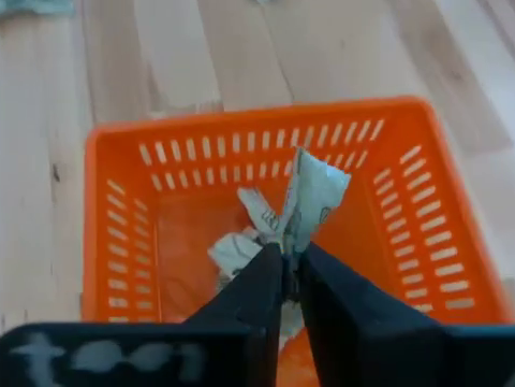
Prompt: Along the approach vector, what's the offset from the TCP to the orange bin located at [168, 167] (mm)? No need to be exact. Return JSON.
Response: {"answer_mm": 69}

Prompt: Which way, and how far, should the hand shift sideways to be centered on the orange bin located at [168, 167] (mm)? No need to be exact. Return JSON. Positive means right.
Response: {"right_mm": -56}

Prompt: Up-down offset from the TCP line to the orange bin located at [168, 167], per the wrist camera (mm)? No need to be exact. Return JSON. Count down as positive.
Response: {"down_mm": -11}

